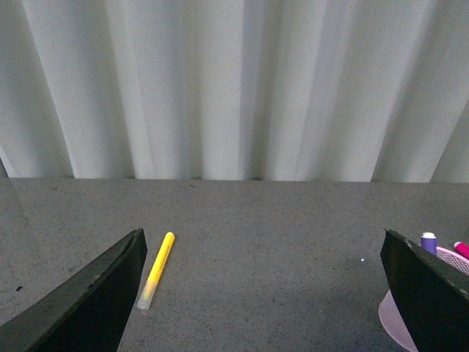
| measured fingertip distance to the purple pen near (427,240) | 32.5 cm |
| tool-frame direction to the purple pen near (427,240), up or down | Down |
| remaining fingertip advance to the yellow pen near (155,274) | 20.9 cm |
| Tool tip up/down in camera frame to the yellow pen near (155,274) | Down |
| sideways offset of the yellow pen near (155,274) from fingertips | Left 11.8 cm |
